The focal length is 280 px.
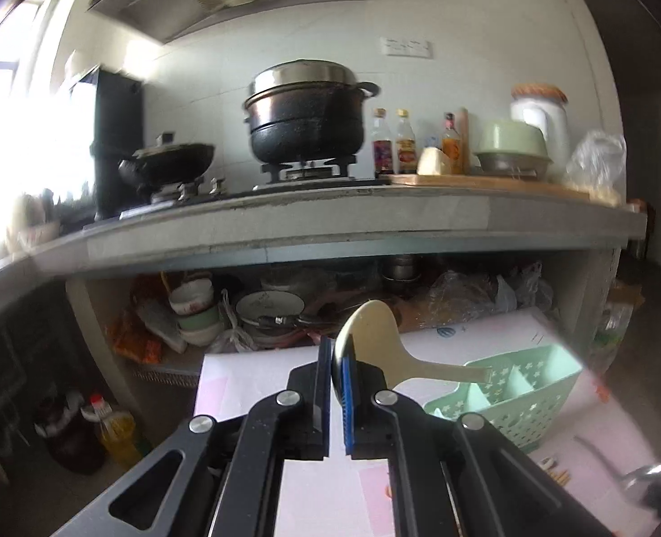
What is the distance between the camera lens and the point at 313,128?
48.7cm

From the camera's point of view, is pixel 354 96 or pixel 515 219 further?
pixel 354 96

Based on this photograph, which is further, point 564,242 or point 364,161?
point 364,161

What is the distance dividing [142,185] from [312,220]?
0.515m

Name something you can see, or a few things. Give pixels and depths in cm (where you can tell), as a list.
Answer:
- green utensil holder (511, 396)
- oil bottle (115, 430): 51.8 cm
- cream plastic spoon (378, 340): 13.5 cm

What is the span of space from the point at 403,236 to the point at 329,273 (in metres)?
0.453

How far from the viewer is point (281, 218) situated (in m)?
0.407

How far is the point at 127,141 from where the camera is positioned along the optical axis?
0.784 m

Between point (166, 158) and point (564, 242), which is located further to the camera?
point (166, 158)

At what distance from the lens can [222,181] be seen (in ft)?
1.715

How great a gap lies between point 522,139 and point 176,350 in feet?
3.594

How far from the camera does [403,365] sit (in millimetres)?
144

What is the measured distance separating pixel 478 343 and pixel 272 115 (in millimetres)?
610

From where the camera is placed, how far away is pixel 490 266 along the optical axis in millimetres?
826

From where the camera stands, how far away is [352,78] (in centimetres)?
48.7

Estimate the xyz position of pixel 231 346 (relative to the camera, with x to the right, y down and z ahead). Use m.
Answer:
(-0.255, 0.199, 0.658)

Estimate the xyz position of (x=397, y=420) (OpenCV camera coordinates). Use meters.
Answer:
(0.018, 0.041, 0.065)

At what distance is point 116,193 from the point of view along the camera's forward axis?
684mm
